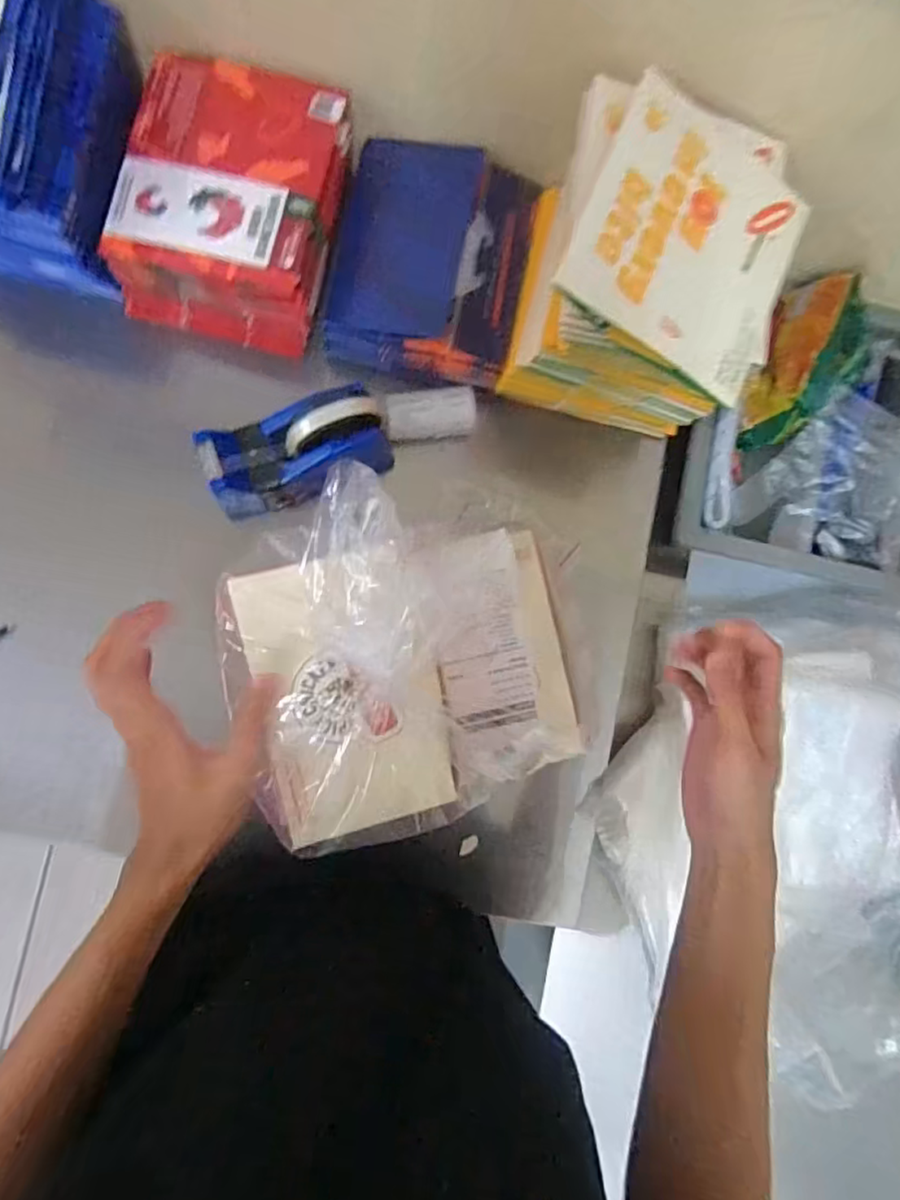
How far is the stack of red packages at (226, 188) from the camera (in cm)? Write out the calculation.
Edge pixels: (260, 67), (193, 335)
Physical size ≈ 23.7 cm
Size in pixels = √((260 - 193)² + (335 - 67)²) = 276 px
Focal length ≈ 620 px
Depth = focal length × physical size / size in pixels = 620 × 23.7 / 276 = 53.2 cm
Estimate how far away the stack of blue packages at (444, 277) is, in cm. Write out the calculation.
Edge pixels: (453, 144), (407, 378)
Physical size ≈ 21.6 cm
Size in pixels = √((453 - 407)² + (378 - 144)²) = 238 px
Depth = focal length × physical size / size in pixels = 620 × 21.6 / 238 = 56.3 cm
